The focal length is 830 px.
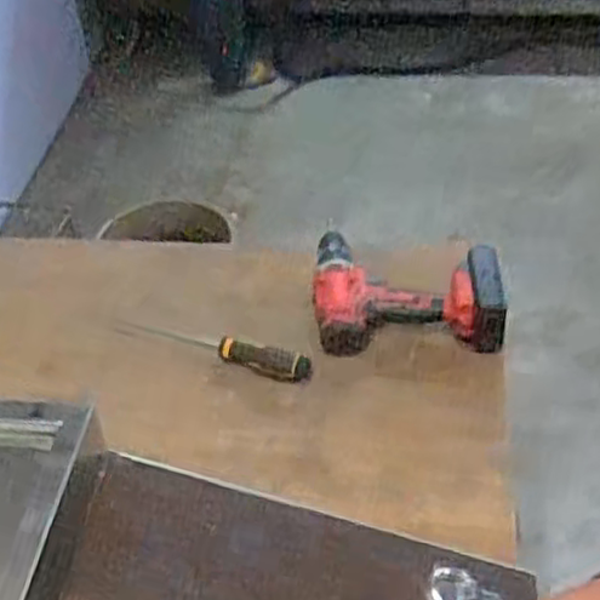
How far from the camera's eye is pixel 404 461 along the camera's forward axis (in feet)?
2.786

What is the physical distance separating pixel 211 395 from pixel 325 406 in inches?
4.86

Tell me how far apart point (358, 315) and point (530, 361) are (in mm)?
996

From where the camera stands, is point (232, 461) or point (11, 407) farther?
point (232, 461)

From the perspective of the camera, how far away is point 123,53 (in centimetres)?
169.1

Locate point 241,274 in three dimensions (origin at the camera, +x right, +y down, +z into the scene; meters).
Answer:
(-0.068, -0.029, 0.976)

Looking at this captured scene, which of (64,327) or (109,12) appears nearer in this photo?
(64,327)

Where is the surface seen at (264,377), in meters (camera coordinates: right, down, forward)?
(-0.039, 0.085, 0.913)

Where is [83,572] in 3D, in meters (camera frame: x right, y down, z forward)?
(-0.149, 0.187, 0.555)

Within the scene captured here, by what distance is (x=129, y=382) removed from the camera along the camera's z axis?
3.019 ft

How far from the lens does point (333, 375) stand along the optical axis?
92.4 centimetres

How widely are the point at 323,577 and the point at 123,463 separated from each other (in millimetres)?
164

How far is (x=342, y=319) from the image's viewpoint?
0.915 m

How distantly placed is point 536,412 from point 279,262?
900mm

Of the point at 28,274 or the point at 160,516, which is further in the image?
the point at 28,274

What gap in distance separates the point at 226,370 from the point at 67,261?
26.5 cm

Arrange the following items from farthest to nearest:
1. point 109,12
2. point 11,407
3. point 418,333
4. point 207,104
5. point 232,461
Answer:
point 207,104
point 109,12
point 418,333
point 232,461
point 11,407

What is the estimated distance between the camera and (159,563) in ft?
1.869

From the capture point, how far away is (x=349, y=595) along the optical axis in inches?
23.02

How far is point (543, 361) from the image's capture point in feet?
5.915

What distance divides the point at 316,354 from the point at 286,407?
77 millimetres

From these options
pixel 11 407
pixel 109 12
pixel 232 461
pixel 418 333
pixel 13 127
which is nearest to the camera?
pixel 11 407

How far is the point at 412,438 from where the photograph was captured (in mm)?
866
